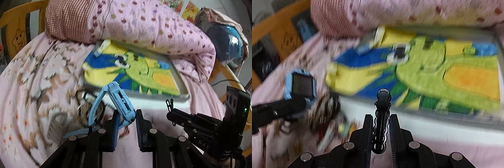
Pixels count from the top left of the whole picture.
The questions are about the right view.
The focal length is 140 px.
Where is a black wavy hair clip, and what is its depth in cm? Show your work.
Position in the image: (383, 102)
Endpoints: (379, 154), (383, 88)
Size in the image = sqrt((383 - 379)^2 + (154 - 88)^2) = 66 px
True size ≈ 5.6 cm
Depth = focal length * true size / size in the image = 140 * 5.6 / 66 = 11.9 cm
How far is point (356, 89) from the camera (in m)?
0.281
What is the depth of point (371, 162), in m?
0.167
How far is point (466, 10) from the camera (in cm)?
21.0
